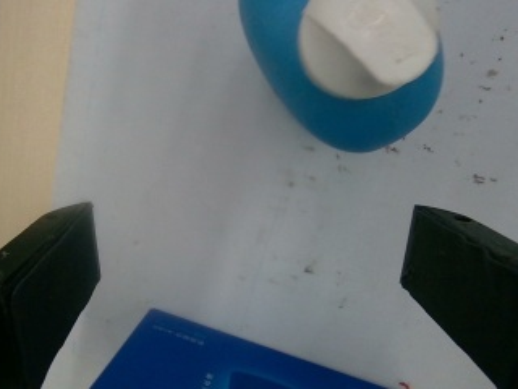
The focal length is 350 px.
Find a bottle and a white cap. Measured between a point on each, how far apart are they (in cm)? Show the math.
Bottle: at (348, 52), depth: about 7.9 cm
White cap: at (366, 38), depth: about 7.7 cm
Offset across the image: about 0.4 cm
Depth offset = 7.9 - 7.7 = 0.2 cm
Total distance = sqrt(offset across the image^2 + depth offset^2) = sqrt(0.4^2 + 0.2^2) = 0.4 cm
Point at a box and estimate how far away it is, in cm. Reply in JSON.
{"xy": [177, 354], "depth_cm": 28.7}
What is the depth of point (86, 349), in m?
0.367
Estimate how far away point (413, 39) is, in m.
0.075
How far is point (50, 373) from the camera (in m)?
0.384
